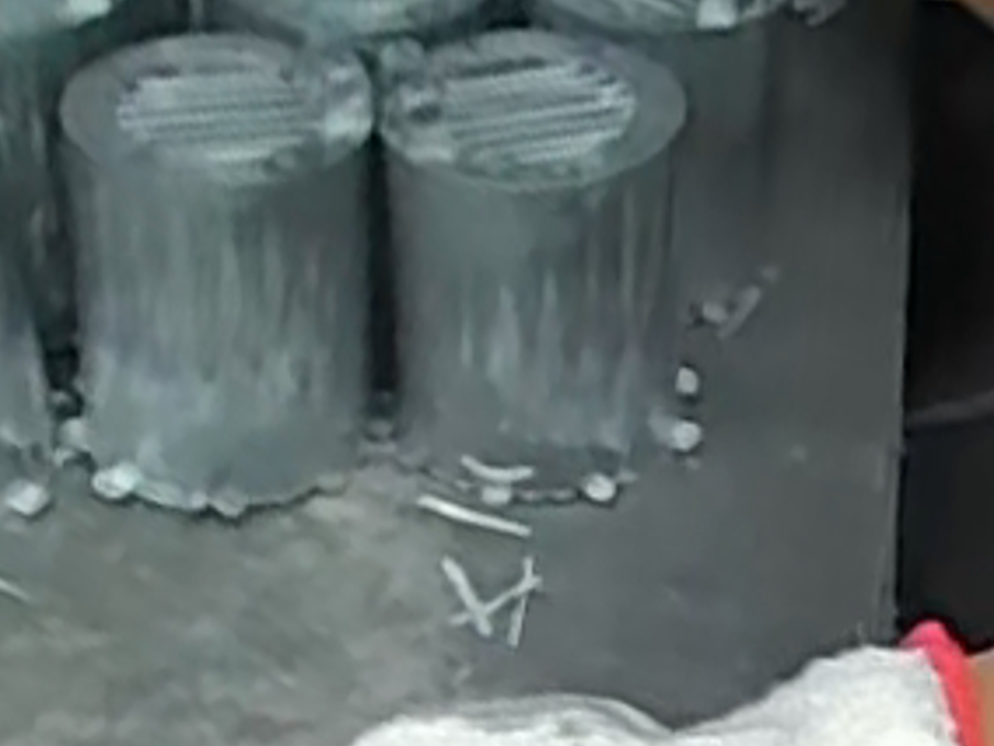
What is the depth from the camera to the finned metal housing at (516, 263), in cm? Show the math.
Opposite edges: (531, 30), (531, 495)
Actual span across the view ~ 14.1 cm
Span in the image = 495 - 30 = 465 px
Focal length ~ 2040 px
Distance = focal length * actual span / span in the image = 2040 * 14.1 / 465 = 61.9 cm
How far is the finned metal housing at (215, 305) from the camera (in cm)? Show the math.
Opposite edges: (227, 33), (227, 517)
Actual span across the view ~ 14.5 cm
Span in the image = 517 - 33 = 484 px
Distance = focal length * actual span / span in the image = 2040 * 14.5 / 484 = 61.1 cm
